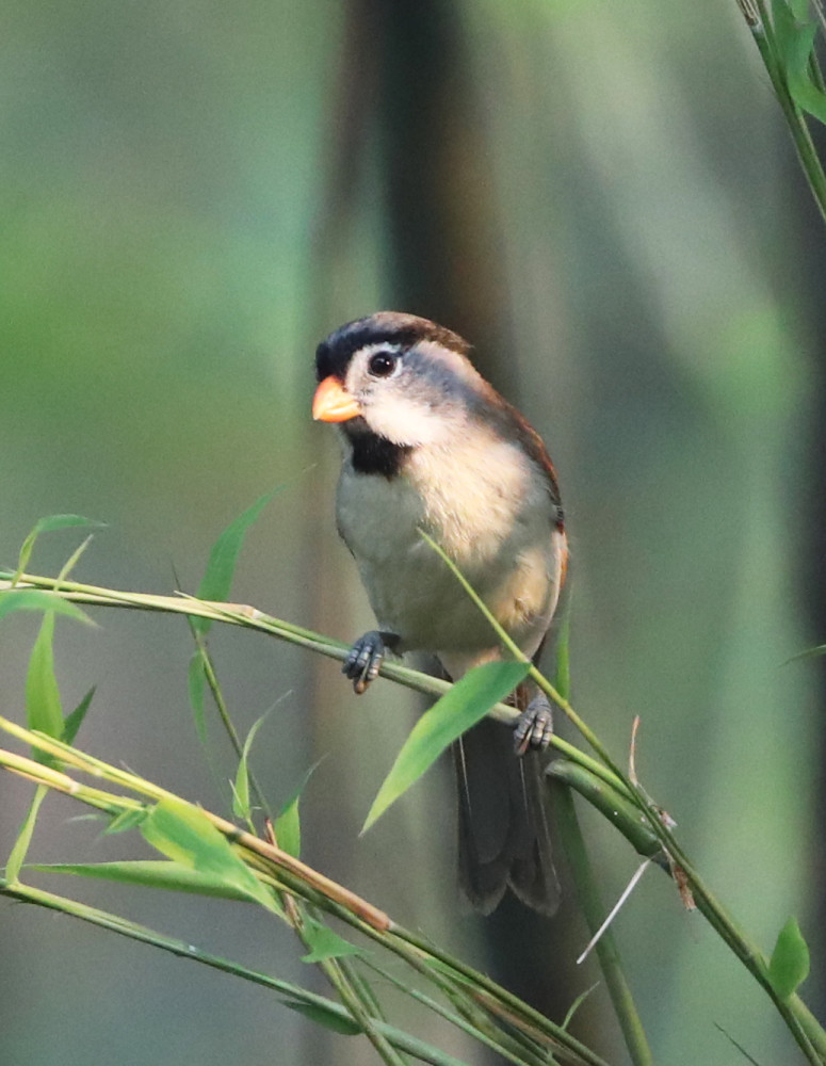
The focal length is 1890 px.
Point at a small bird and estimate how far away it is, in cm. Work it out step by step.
Pixel: (491, 542)
Edge pixels: (393, 311), (534, 908)
Apparent size = sqrt((534 - 393)**2 + (908 - 311)**2) = 613 px
Real size ~ 14.2 cm
Depth = focal length * real size / apparent size = 1890 * 14.2 / 613 = 43.8 cm
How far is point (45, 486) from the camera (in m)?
0.458
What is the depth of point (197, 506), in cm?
46.2
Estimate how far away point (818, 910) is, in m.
0.467
